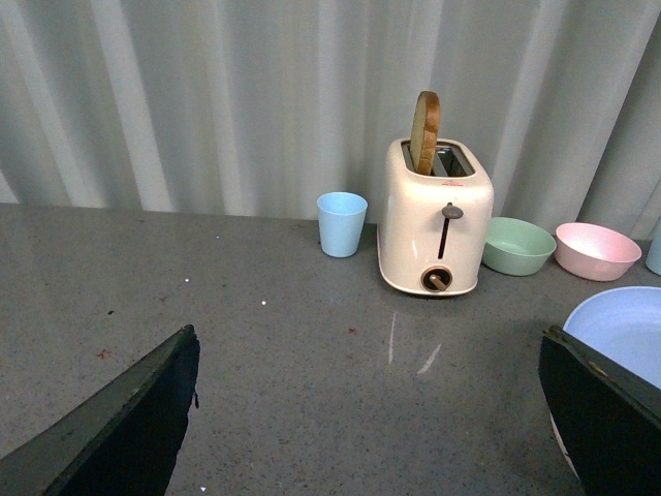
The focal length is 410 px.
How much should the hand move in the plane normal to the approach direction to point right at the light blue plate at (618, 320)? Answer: To line the gripper up with the light blue plate at (618, 320) in its own frame, it should move 296 millimetres to the right and 207 millimetres down.
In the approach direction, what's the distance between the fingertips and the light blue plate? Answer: Depth-wise, along the approach, the light blue plate lies in front of the fingers by 260 millimetres.
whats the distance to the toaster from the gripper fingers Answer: From the end effector fingertips to the toaster it is 421 millimetres.
